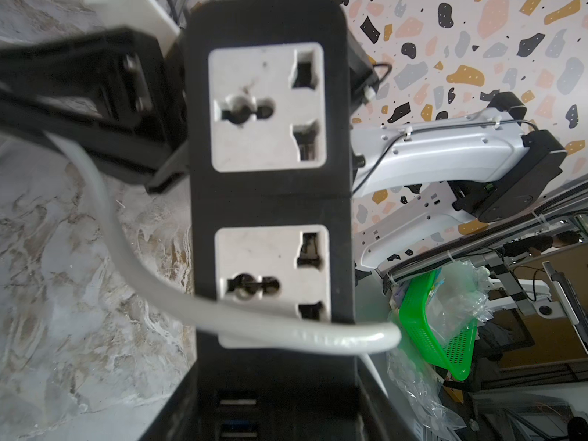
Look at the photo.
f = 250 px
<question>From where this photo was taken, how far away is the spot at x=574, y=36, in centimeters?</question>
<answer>50.8 centimeters</answer>
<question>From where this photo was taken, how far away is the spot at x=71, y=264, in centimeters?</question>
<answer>28.9 centimeters</answer>
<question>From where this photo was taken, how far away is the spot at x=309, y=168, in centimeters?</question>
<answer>6.7 centimeters</answer>
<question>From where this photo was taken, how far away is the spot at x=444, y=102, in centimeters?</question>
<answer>61.9 centimeters</answer>
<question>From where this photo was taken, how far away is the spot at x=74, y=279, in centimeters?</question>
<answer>28.4 centimeters</answer>
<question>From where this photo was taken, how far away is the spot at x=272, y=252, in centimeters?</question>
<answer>6.7 centimeters</answer>
